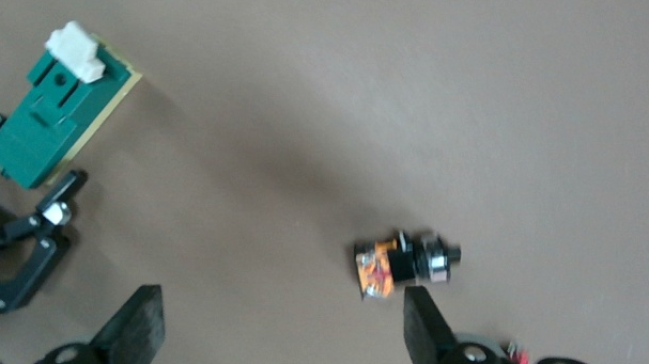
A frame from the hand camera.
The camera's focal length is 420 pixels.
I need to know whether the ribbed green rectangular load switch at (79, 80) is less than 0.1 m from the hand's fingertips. no
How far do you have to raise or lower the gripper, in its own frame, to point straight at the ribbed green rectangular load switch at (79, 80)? 0.094 m up
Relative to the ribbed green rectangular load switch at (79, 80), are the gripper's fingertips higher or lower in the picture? lower
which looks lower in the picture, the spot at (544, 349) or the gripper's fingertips the spot at (544, 349)
